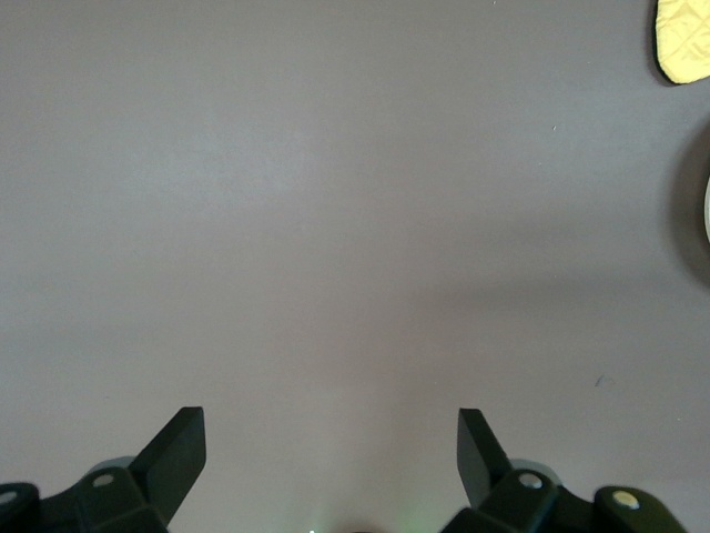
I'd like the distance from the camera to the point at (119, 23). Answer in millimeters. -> Roughly 576 mm from the viewpoint.
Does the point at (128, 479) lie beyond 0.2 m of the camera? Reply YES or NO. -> NO
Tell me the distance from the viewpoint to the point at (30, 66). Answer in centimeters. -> Close to 59.0 cm.
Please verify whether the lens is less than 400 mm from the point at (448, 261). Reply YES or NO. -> NO
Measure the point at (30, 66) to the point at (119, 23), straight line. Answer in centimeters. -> approx 14.0 cm
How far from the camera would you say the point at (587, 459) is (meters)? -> The depth is 0.665 m.
